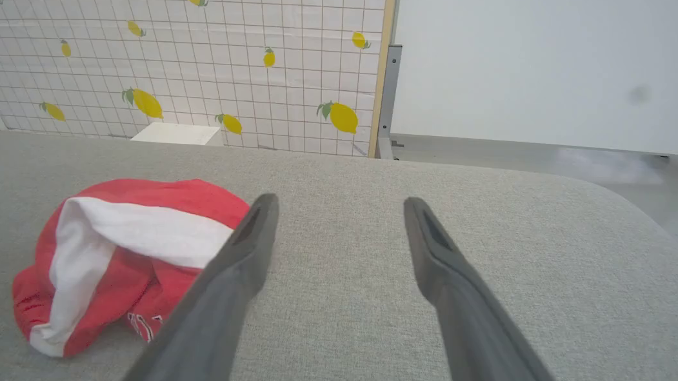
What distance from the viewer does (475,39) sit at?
3.060ft

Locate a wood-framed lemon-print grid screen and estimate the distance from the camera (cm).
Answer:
(173, 41), 81.5 cm

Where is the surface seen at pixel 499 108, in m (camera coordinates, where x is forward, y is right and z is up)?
(1.057, 0.536, 0.273)

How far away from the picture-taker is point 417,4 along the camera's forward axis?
2.908ft

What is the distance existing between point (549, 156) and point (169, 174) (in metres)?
1.25

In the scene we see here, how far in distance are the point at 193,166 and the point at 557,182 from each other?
1.534ft

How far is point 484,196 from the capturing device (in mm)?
373

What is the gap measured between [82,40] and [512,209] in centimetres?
111.1

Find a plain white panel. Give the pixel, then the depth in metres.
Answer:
[561,41], 0.919 metres

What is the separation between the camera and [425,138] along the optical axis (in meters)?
1.16

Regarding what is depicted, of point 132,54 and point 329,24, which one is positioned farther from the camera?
point 132,54

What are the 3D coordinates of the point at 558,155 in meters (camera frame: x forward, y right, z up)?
(1.172, 0.805, 0.128)

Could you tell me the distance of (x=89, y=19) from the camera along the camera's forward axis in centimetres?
78.9

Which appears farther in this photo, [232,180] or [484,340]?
[232,180]

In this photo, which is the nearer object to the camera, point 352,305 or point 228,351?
point 228,351

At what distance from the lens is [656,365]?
0.22m

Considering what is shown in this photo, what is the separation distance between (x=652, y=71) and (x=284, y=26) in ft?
3.67

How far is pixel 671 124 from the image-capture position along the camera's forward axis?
1.04m

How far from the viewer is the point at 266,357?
0.21 m
